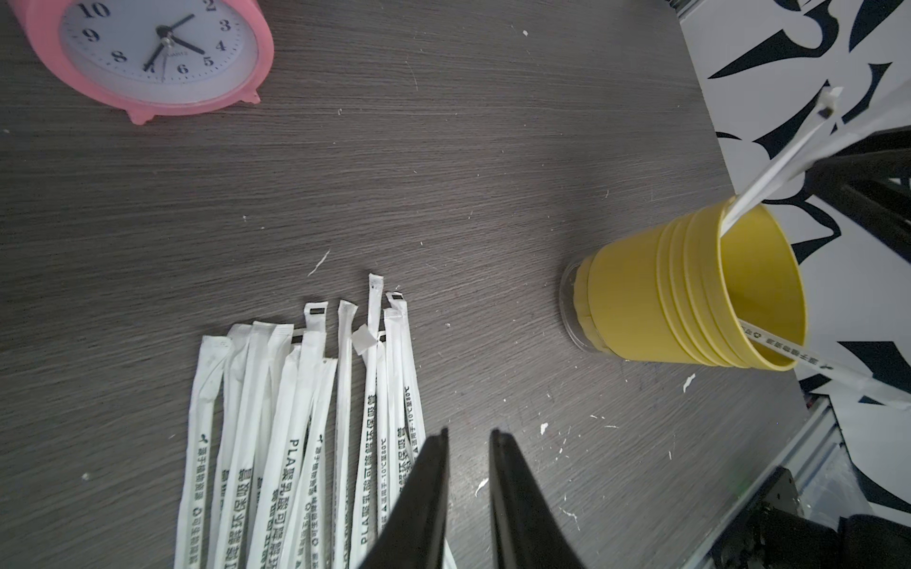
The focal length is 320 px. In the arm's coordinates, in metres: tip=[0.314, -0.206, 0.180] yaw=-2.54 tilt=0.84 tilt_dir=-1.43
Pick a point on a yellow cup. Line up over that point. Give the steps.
Yellow cup: pixel (691, 295)
Going straight down, the gripper lands at: (371, 401)
Offset right in the image ≈ 0.188 m
Offset up in the image ≈ 0.065 m
Image right, in the arm's axes = (cos(yaw), sin(yaw)) = (cos(-2.54), sin(-2.54)) = (-0.824, -0.566)
Image up, in the arm's axes = (-sin(yaw), cos(yaw)) = (0.566, -0.824)
Move = offset right · image right + offset up · image up = 0.188 · (-0.824, -0.566) + 0.065 · (0.566, -0.824) = (-0.118, -0.160) m
New position = tip + move = (0.314, -0.206) + (-0.118, -0.160) = (0.196, -0.366) m
Length of the move = √((-0.118)² + (-0.160)²) = 0.199 m
Lined up before moving (within 0.02 m)? 0.199 ≥ 0.02, so no
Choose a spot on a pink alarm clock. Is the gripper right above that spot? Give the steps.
Pink alarm clock: pixel (147, 49)
Going straight down, the gripper lands at: (371, 401)
Offset right in the image ≈ -0.140 m
Offset up in the image ≈ 0.181 m
Image right, in the arm's axes = (cos(yaw), sin(yaw)) = (cos(-2.54), sin(-2.54)) = (-0.824, -0.566)
Image up, in the arm's axes = (-sin(yaw), cos(yaw)) = (0.566, -0.824)
Move = offset right · image right + offset up · image up = -0.140 · (-0.824, -0.566) + 0.181 · (0.566, -0.824) = (0.218, -0.070) m
New position = tip + move = (0.314, -0.206) + (0.218, -0.070) = (0.532, -0.276) m
Length of the move = √(0.218² + (-0.070)²) = 0.229 m
Lined up (within 0.02 m)? 0.229 ≥ 0.02, so no
